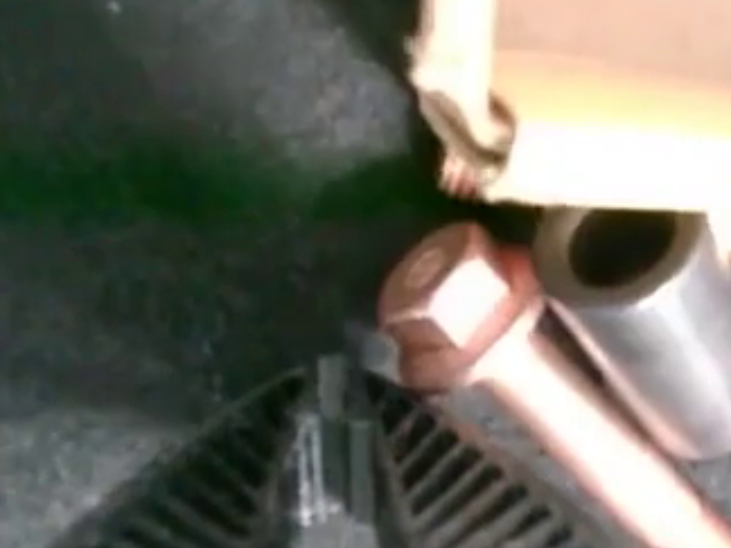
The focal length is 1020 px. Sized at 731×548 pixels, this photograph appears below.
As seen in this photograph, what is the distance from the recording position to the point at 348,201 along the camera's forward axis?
122mm

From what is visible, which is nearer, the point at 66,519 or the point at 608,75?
the point at 608,75

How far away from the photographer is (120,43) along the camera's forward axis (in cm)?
11.7

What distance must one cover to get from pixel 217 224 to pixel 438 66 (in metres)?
0.047

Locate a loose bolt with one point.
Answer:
[583, 452]

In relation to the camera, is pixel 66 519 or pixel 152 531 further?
pixel 66 519

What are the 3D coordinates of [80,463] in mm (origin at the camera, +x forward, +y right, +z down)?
(128, -34, 23)

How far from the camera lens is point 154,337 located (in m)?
0.125

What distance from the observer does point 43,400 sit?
0.413 feet

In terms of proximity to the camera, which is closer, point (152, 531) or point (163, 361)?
point (152, 531)

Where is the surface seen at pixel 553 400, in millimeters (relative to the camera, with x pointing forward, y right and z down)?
(111, 21, 14)

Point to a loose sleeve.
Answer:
(650, 316)

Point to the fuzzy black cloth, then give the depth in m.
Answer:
[7,62], 0.118 m

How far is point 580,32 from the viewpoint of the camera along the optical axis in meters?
0.119

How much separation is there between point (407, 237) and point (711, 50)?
4.3 cm

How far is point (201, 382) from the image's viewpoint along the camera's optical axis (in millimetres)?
126

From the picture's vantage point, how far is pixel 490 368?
109mm

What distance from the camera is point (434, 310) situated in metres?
0.106

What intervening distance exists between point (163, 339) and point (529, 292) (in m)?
0.045

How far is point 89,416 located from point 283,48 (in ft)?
0.163
